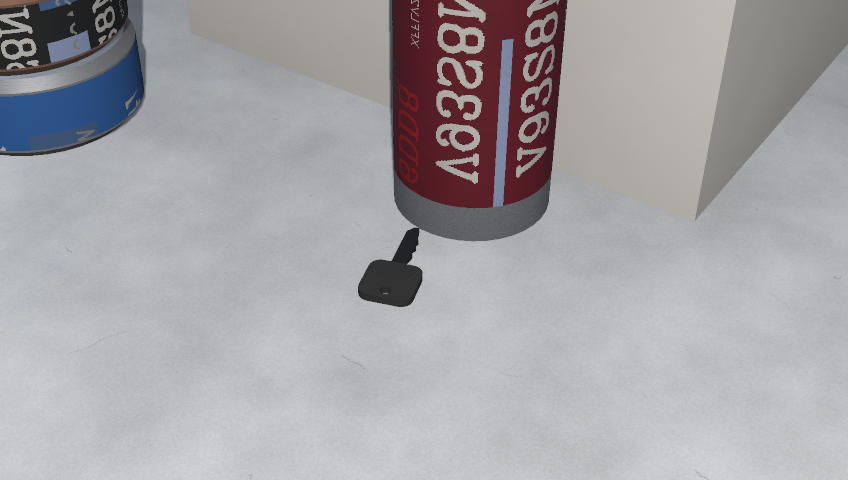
Q: What's the camera's distance to the spot at (536, 154)? No need to be exact.
A: 41 centimetres
Q: Quick one: depth of the key at (393, 276)? No need to be exact.
A: 40 centimetres
Q: How far from the camera would you say the spot at (451, 189) is? No need to be exact.
A: 41 centimetres
Q: Guess how far the spot at (832, 75) is from the lens. No need to be exact.
A: 52 centimetres
